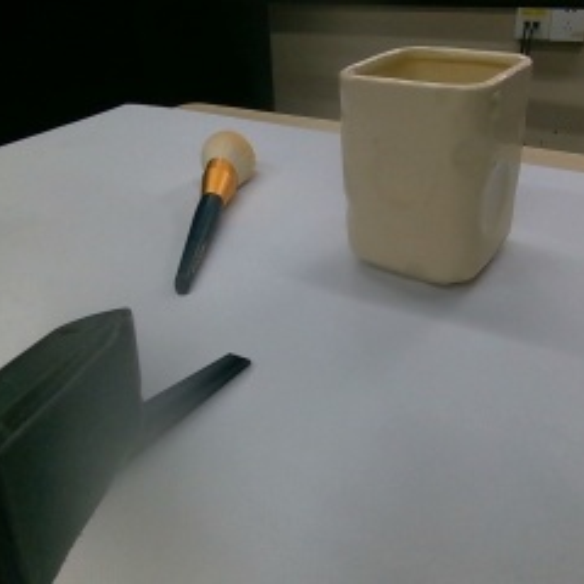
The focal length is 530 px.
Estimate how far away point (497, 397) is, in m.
0.224
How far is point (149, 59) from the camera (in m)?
1.333
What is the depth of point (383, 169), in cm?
26.7
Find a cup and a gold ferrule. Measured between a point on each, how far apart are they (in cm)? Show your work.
Cup: pixel (431, 98), depth ≈ 23.4 cm
Gold ferrule: pixel (220, 173), depth ≈ 39.4 cm
Gap in the image plane ≈ 13.2 cm
Depth gap = 39.4 − 23.4 = 16.0 cm
Total distance = √(gap in the image plane² + depth gap²) = √(13.2² + 16.0²) = 20.7 cm
